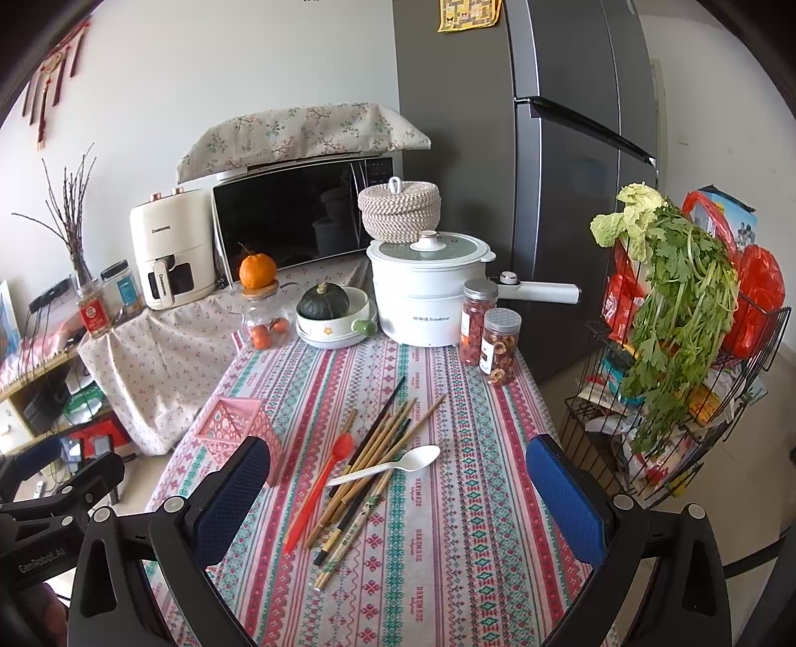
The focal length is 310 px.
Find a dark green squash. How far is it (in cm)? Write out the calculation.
Position in the image: (324, 302)
Edge pixels: (322, 282), (322, 320)
Size in the image = 320 − 282 = 38 px
Actual size ≈ 7.4 cm
Distance = focal length × actual size ÷ size in the image = 310 × 7.4 ÷ 38 = 60.4 cm
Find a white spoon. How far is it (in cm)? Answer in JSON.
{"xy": [416, 459], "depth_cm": 37.3}
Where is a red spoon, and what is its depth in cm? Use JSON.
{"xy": [344, 443], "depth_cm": 39.7}
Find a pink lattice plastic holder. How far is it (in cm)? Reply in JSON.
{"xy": [233, 418], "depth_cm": 36.9}
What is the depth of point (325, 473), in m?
0.355
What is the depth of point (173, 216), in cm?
53.0
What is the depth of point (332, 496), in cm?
33.8
